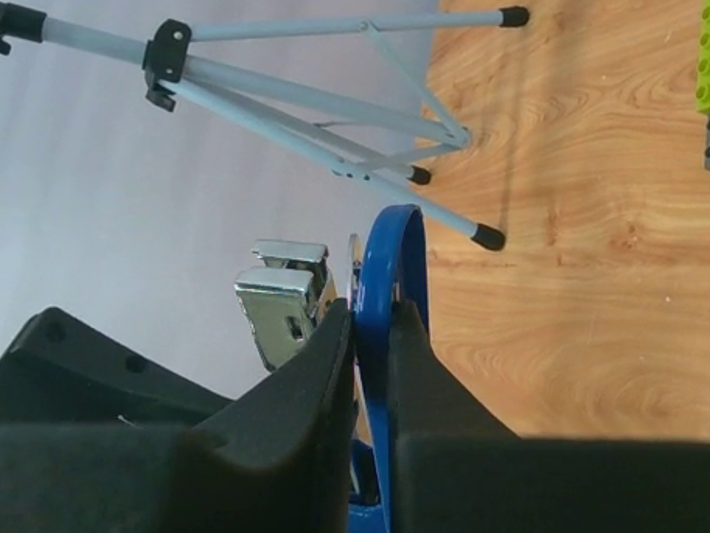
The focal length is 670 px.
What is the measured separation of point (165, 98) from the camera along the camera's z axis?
55.5 centimetres

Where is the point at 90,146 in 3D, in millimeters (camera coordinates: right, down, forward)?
(-297, -136, 770)

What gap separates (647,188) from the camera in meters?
0.414

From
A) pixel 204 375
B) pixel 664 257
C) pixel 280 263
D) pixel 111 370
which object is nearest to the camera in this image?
pixel 280 263

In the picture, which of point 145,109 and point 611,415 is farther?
point 145,109

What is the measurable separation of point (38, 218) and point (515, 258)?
0.528m

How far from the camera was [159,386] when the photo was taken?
266 millimetres

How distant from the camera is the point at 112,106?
77.3 cm

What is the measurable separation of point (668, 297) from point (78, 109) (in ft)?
2.150

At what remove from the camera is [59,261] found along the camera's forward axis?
76.9 centimetres

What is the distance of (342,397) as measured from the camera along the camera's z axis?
9.5 cm

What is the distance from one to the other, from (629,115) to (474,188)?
8.57 inches

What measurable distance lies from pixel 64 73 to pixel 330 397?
77.6 centimetres

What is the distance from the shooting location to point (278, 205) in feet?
2.737

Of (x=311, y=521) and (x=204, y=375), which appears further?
(x=204, y=375)

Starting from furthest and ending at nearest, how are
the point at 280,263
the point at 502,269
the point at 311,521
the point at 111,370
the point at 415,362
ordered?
the point at 502,269, the point at 111,370, the point at 280,263, the point at 415,362, the point at 311,521

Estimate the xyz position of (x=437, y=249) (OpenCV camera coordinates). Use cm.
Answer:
(8.8, -1.9, 70.5)

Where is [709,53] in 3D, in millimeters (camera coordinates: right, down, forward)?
(199, -119, 354)

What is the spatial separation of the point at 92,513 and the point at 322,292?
118 mm

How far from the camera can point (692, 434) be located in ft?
1.152

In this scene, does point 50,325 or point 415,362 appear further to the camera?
point 50,325

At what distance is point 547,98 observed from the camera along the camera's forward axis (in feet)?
1.780

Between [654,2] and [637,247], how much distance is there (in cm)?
17.2
